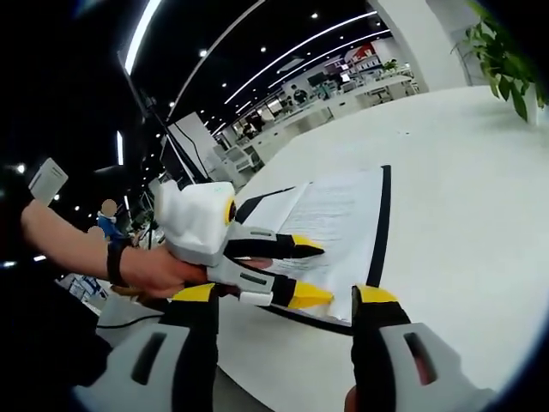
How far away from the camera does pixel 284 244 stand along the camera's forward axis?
0.750 feet

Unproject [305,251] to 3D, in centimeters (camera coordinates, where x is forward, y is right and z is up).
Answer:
(23.7, 3.2, -5.4)

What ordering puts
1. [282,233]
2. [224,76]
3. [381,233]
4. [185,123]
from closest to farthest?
[381,233]
[282,233]
[224,76]
[185,123]

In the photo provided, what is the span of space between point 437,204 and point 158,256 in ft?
1.185

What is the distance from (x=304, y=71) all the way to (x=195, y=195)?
6390 mm

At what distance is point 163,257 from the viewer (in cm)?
16.3

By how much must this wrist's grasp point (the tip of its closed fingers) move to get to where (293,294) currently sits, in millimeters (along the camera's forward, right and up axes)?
(36, 8, -20)

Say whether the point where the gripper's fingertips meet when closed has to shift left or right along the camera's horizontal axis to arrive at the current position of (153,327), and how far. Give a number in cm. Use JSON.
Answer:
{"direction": "left", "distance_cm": 5.8}

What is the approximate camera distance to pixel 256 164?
326.6 cm

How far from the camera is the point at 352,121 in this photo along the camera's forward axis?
0.756 meters

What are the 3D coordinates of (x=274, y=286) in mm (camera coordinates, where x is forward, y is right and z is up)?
(164, -7, -73)

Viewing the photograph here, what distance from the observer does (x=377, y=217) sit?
236 mm

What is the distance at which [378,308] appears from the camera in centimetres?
7.0

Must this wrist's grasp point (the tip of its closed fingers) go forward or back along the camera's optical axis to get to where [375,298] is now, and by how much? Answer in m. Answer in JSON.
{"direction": "back", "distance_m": 0.047}

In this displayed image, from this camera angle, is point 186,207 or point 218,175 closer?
point 186,207

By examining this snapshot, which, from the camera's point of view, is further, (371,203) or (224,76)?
(224,76)

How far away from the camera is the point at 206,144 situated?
4.206m

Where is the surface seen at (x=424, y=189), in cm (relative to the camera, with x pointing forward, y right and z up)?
(22.0, 22.4, 3.3)

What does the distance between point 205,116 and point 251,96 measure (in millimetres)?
1550

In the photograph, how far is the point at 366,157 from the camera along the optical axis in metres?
0.402

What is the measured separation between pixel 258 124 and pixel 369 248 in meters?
5.311

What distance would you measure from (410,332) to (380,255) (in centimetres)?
16.0

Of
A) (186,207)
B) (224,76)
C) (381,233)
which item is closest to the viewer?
(186,207)

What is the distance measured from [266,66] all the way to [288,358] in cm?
580.5

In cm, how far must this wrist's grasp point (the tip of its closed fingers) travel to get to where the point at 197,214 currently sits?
9.8

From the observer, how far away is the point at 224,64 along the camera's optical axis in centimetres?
302.5

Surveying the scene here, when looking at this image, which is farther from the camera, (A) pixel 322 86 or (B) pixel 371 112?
(A) pixel 322 86
